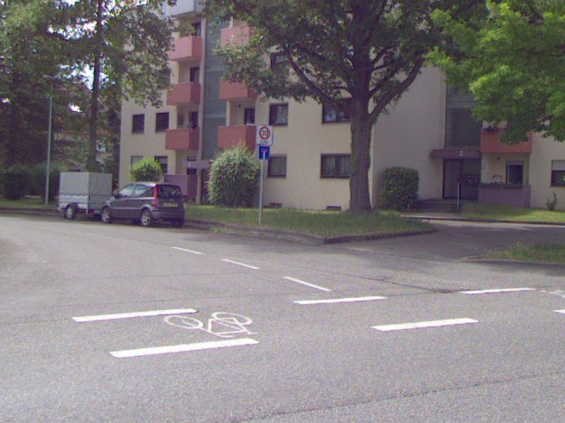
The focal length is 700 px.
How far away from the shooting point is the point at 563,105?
14.4 meters

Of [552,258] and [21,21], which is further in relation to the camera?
[21,21]

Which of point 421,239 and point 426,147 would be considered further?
point 426,147

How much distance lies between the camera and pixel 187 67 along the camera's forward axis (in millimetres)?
43464

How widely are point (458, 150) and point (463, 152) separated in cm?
127

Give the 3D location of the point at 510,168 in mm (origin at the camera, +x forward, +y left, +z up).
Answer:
(38476, -12307, 2284)

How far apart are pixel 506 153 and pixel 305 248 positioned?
2372 centimetres

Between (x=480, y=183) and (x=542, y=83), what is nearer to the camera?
(x=542, y=83)

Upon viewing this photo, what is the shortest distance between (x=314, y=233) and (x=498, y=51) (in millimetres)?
6423

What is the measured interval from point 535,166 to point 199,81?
19.6 meters

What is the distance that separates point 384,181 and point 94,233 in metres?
18.8

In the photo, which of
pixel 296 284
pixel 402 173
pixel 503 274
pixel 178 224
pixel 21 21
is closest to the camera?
pixel 296 284

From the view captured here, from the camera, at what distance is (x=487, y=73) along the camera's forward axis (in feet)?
48.9

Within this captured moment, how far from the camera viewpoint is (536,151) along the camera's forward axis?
34.7 metres

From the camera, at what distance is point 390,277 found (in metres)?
11.6

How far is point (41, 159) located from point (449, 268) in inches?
1229

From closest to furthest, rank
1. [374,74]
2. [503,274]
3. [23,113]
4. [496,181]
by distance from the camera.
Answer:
[503,274], [374,74], [496,181], [23,113]

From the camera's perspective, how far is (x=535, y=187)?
34.7 meters

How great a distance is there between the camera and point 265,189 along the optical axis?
3822 cm

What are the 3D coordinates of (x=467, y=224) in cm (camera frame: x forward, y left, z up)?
(2431, -629, -42)

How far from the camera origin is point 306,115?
3621cm

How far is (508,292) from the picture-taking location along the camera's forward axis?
10.5 meters

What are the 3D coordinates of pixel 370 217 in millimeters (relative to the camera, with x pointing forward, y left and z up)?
(23436, -2911, -185)
